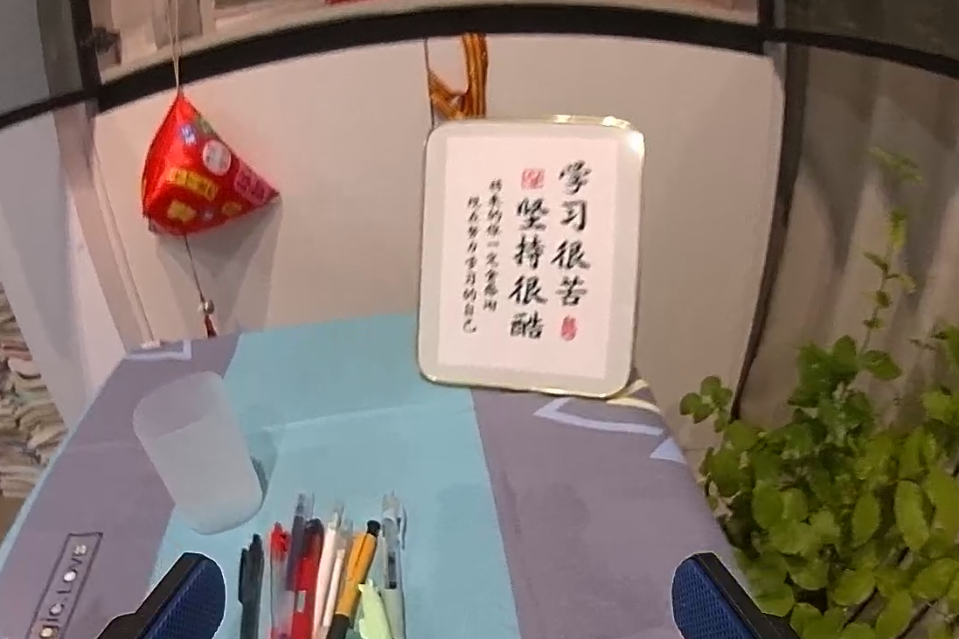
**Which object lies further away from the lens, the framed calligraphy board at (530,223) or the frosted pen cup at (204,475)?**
The framed calligraphy board.

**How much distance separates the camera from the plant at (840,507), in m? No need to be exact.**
Roughly 0.49 m.

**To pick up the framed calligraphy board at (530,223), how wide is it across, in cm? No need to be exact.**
Roughly 19 cm.

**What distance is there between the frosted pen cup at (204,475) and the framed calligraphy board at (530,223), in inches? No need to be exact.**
Roughly 13 in.

